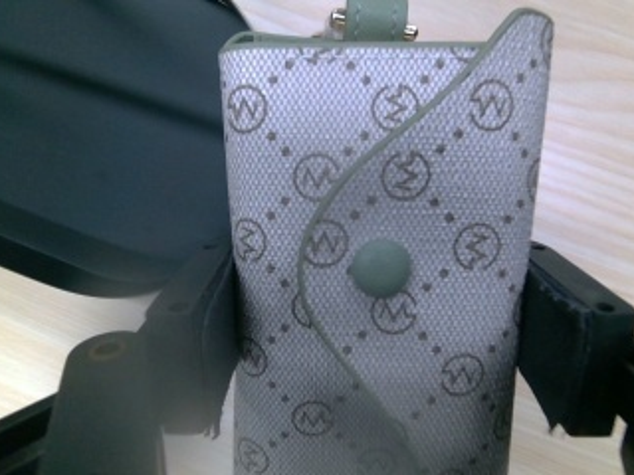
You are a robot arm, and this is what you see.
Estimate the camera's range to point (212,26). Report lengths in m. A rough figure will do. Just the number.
0.20
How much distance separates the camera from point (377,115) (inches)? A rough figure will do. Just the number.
3
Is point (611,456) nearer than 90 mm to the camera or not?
no
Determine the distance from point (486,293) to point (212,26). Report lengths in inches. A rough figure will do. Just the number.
7
